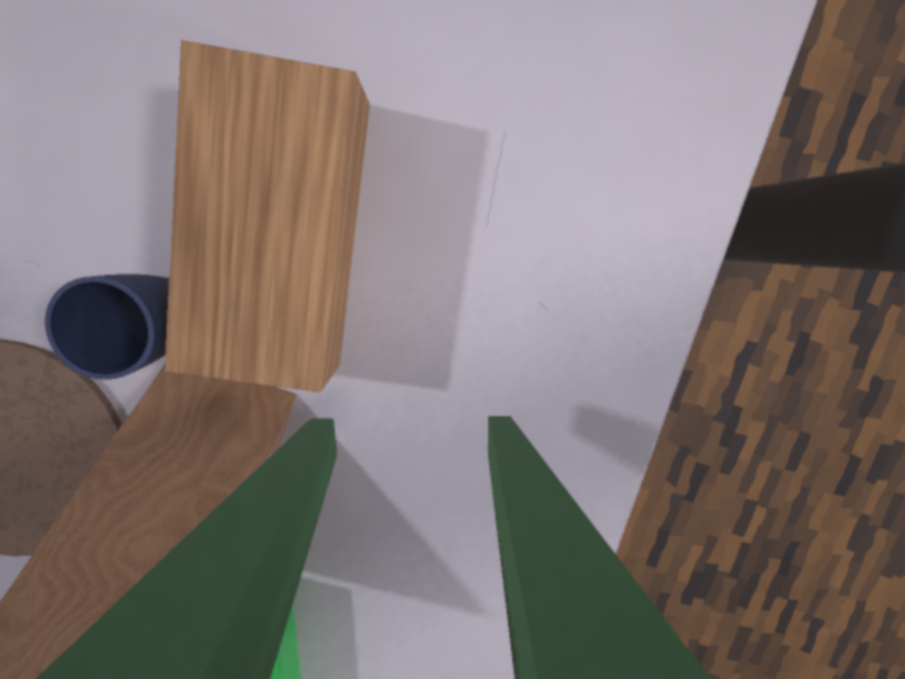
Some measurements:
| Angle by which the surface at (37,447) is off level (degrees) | 0° |
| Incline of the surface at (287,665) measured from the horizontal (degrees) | 89° |
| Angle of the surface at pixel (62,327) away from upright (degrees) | 1° |
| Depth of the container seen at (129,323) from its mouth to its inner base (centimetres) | 3.4 cm |
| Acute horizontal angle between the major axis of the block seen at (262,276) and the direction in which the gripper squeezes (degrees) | 81° |
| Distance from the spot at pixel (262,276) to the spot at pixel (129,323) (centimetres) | 7.6 cm |
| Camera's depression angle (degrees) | 78° |
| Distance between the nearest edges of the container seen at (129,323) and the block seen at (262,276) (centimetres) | 0.5 cm |
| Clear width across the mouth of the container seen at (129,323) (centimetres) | 3.1 cm |
